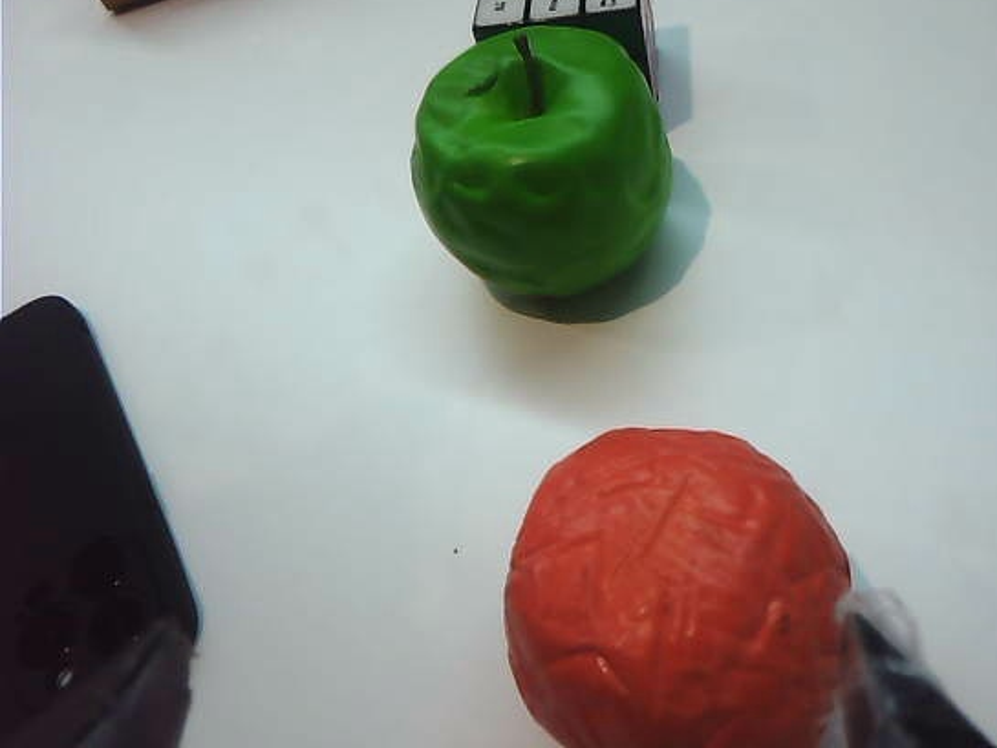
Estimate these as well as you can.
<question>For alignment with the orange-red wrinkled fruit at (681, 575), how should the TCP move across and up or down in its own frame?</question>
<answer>right 23 mm, down 36 mm</answer>
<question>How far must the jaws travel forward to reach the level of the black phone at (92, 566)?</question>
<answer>100 mm</answer>
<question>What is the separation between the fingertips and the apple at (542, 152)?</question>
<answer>150 mm</answer>
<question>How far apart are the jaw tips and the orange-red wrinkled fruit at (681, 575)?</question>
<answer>59 mm</answer>
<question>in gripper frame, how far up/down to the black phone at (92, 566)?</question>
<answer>down 107 mm</answer>
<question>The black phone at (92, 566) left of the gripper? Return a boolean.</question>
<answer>true</answer>
